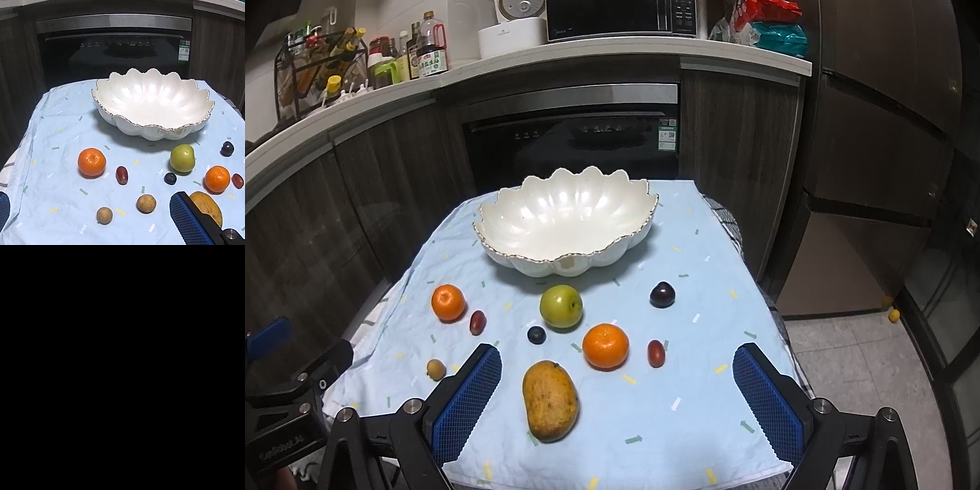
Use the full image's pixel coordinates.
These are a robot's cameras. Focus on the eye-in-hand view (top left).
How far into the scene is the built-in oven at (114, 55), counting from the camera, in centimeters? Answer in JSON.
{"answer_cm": 70.7}

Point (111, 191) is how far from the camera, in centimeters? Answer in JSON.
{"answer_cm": 29.2}

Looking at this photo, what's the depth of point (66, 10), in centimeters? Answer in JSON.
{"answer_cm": 59.1}

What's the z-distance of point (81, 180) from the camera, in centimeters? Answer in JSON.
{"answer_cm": 30.6}

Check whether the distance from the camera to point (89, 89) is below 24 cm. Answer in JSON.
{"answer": false}

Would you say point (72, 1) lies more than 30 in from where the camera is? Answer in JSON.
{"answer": false}

